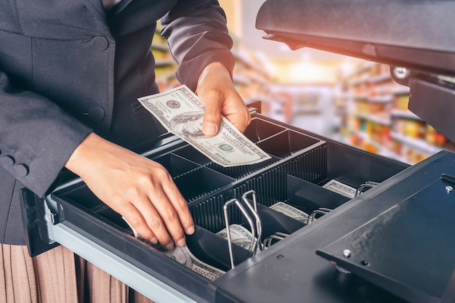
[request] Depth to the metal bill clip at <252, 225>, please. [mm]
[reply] The metal bill clip at <252, 225> sits about 918 millimetres away.
